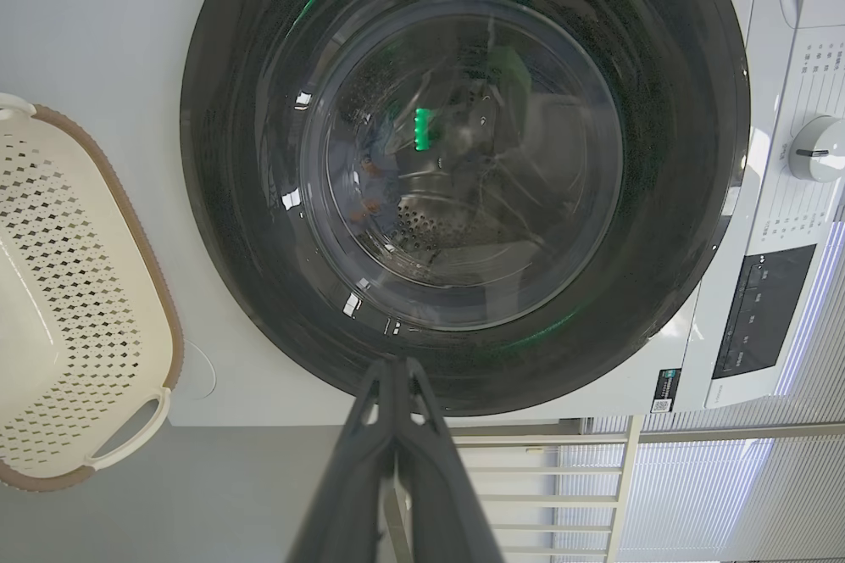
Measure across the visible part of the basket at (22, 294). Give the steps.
Physical size ≈ 28.6 cm
Opposite edges: (22, 99), (22, 488)
Size in the image = 488 - 99 = 389 px
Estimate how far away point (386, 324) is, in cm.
42.9
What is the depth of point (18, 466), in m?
0.316
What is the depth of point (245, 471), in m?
0.802
